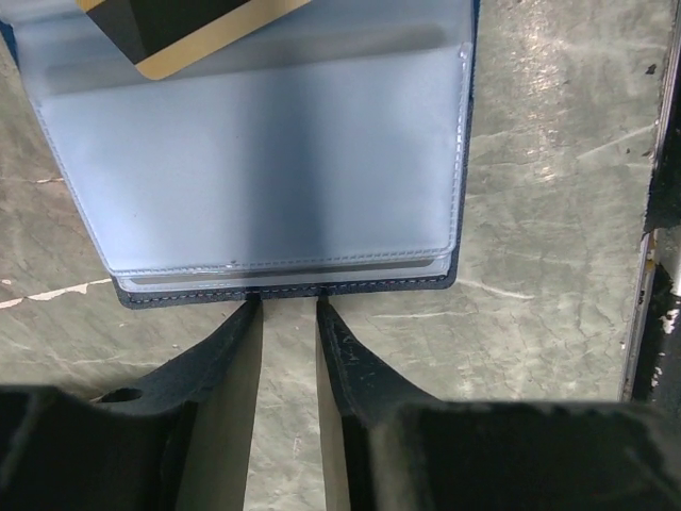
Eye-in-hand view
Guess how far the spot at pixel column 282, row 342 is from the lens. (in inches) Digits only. 6.3
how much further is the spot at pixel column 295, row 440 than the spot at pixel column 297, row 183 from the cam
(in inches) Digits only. 3.5
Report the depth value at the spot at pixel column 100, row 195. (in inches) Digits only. 4.2
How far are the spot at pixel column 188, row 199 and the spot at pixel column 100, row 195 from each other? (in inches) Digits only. 0.9
